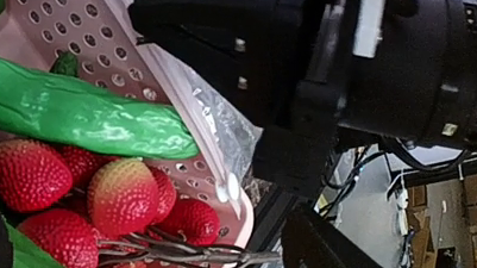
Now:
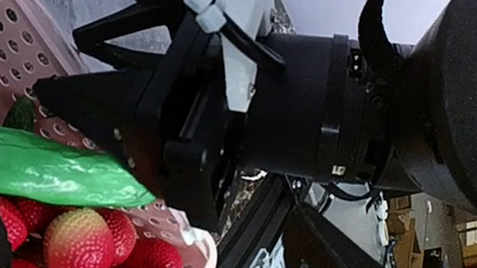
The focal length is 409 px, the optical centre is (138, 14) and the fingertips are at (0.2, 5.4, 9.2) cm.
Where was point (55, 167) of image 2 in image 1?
[104, 113]
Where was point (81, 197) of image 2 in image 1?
[128, 145]
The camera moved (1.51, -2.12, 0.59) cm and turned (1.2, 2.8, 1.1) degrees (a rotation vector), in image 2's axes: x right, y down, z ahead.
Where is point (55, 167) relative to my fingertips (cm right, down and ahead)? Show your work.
In image 1: (104, 113)
Lens distortion: too large to triangulate
Estimated depth ≈ 18.3 cm
Right of the camera ≈ -4.0 cm
Down from the camera ≈ 7.3 cm
Offset = (right, down, depth) − fingertips = (-4.0, 7.3, 18.3) − (0.2, 5.4, 9.2) = (-4.2, 1.9, 9.1) cm
Between the fingers? no
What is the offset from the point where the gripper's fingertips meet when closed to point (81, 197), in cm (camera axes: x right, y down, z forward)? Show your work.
In image 1: (128, 145)
Lens distortion: too large to triangulate
Estimated depth ≈ 18.6 cm
Right of the camera ≈ -2.8 cm
Down from the camera ≈ 9.0 cm
Offset = (right, down, depth) − fingertips = (-2.8, 9.0, 18.6) − (0.2, 5.4, 9.2) = (-3.0, 3.6, 9.4) cm
Between the fingers? no
